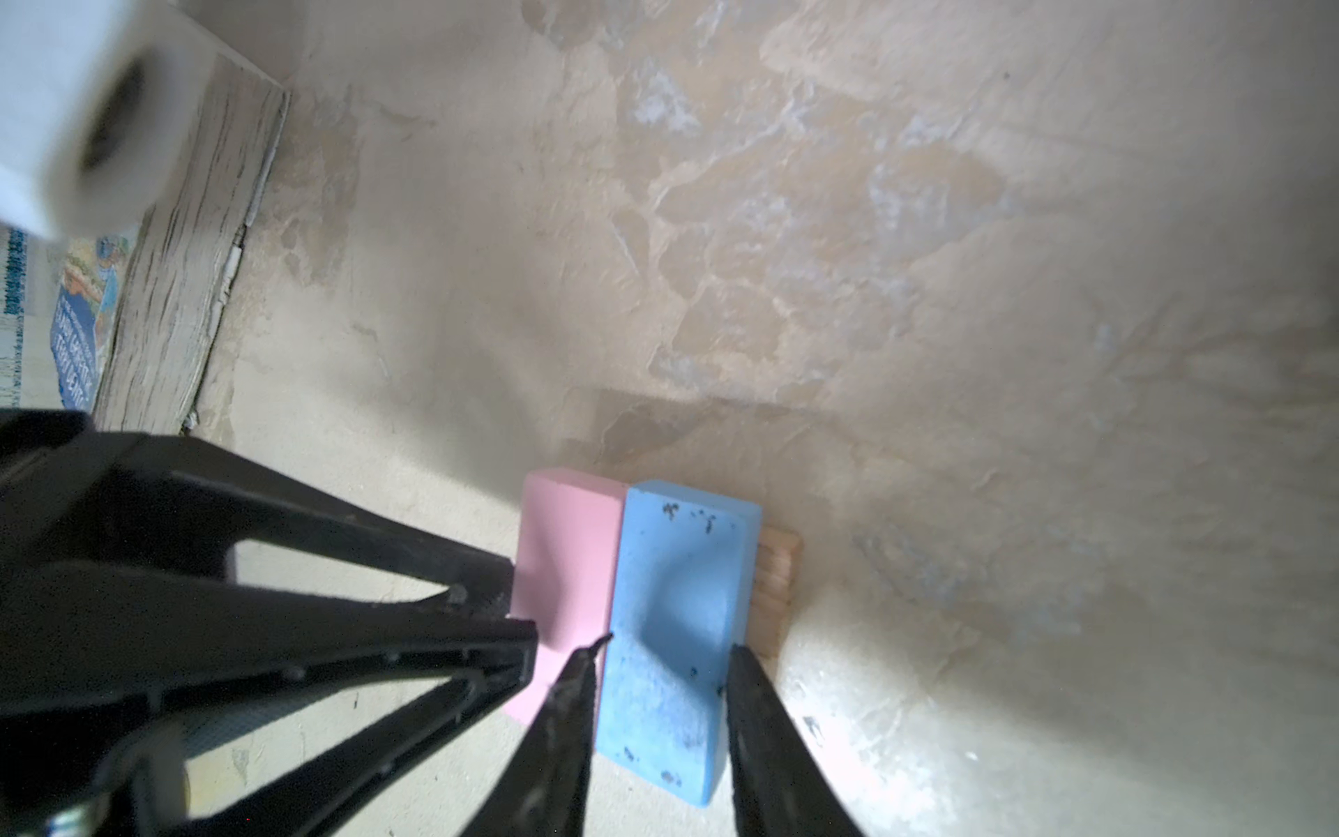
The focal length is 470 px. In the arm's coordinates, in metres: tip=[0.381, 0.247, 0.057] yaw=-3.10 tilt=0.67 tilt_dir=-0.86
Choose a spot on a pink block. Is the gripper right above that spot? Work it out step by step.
Pink block: pixel (569, 501)
Where the gripper would land: (677, 660)
Gap right in the picture ≈ -0.028 m
Gap up in the picture ≈ 0.031 m
Picture right, in the arm's axes = (cos(yaw), sin(yaw)) = (cos(-3.10), sin(-3.10)) = (-0.999, -0.042)
Picture up, in the arm's axes = (-sin(yaw), cos(yaw)) = (0.042, -0.999)
Move = gap right · picture right + gap up · picture up = -0.028 · (-0.999, -0.042) + 0.031 · (0.042, -0.999) = (0.029, -0.030) m
New position = tip + move = (0.381, 0.247) + (0.029, -0.030) = (0.410, 0.217) m
Distance to move = √(0.029² + (-0.030)²) = 0.042 m
Lined up (within 0.02 m)? 0.042 ≥ 0.02, so no
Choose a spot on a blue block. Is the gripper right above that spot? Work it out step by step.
Blue block: pixel (690, 533)
Where the gripper would land: (677, 660)
Gap right in the picture ≈ 0.004 m
Gap up in the picture ≈ 0.026 m
Picture right, in the arm's axes = (cos(yaw), sin(yaw)) = (cos(-3.10), sin(-3.10)) = (-0.999, -0.042)
Picture up, in the arm's axes = (-sin(yaw), cos(yaw)) = (0.042, -0.999)
Move = gap right · picture right + gap up · picture up = 0.004 · (-0.999, -0.042) + 0.026 · (0.042, -0.999) = (-0.003, -0.026) m
New position = tip + move = (0.381, 0.247) + (-0.003, -0.026) = (0.378, 0.221) m
Distance to move = √((-0.003)² + (-0.026)²) = 0.026 m
Lined up (within 0.02 m)? 0.026 ≥ 0.02, so no
